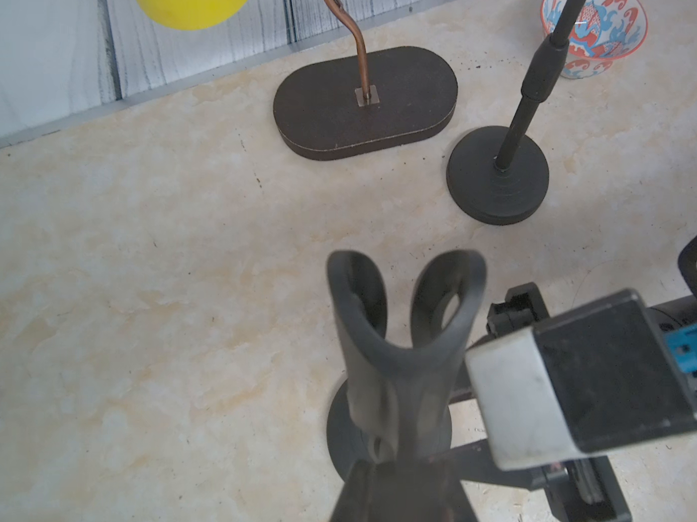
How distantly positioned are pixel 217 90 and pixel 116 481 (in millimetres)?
411

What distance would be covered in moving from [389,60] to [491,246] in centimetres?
24.9

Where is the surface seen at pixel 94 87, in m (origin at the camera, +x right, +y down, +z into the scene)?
(-0.292, -0.188, 0.451)

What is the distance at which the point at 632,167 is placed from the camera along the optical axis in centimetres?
36.0

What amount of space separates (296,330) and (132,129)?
0.32m

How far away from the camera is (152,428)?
13.11 inches

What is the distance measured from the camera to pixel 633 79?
1.314ft

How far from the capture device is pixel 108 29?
0.41 metres

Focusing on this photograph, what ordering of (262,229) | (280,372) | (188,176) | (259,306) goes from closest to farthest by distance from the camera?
(280,372) < (259,306) < (262,229) < (188,176)

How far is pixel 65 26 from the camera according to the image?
399 mm

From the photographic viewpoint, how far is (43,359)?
369mm

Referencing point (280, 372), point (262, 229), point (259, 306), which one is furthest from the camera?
point (262, 229)

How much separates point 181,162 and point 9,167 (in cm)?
19.8

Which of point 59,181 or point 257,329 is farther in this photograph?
point 59,181

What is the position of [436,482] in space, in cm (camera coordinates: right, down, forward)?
(2.1, 5.0, 7.6)

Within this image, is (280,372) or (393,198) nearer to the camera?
(280,372)

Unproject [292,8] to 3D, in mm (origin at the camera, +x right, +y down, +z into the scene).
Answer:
(-66, -297, 456)

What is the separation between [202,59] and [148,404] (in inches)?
15.21

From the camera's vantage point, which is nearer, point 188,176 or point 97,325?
point 97,325

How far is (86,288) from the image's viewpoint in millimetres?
389

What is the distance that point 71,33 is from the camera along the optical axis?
404 mm

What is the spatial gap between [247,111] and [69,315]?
28.3 centimetres

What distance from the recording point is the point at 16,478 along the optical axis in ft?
1.10
